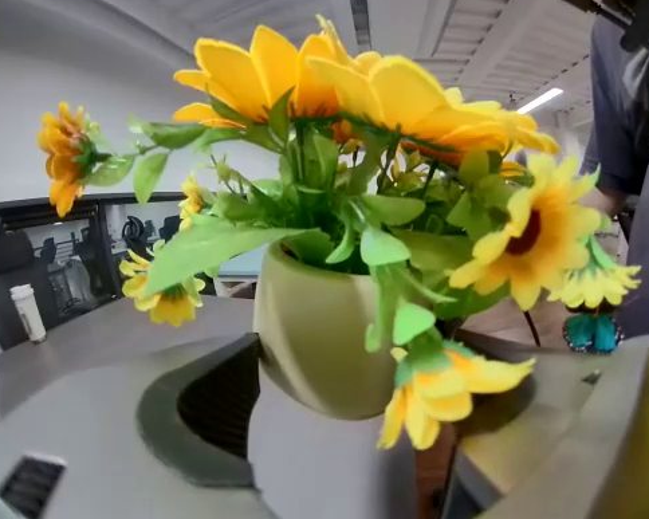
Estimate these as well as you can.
> how far is the spot at pixel (471,78) from the spot at pixel (164,204) in real life
approx. 13.6 ft
> Which is the closer of the two, the spot at pixel (471,78) or the spot at pixel (421,52)?
the spot at pixel (421,52)
> please estimate depth for the spot at pixel (248,166)
approx. 10.0 ft
> Tell me the distance between the camera and the spot at pixel (455,62).
approx. 5.4 ft
> Along the viewing direction, how far away is the spot at pixel (164,204)?
approx. 6.4 ft
> I'd like the distance from the camera to the spot at pixel (205,97).
approx. 6.4 ft
